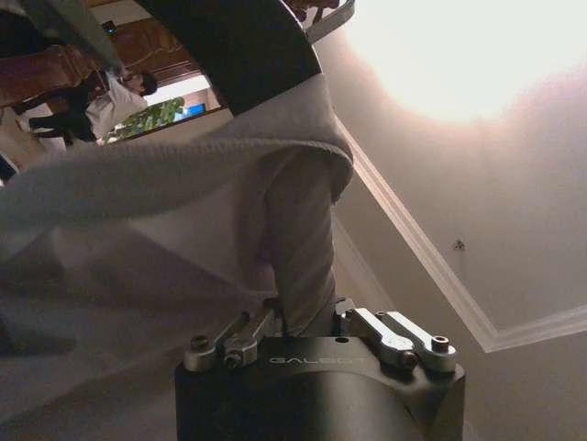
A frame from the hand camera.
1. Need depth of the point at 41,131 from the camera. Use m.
3.27 meters
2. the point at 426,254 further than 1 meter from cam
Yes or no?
yes
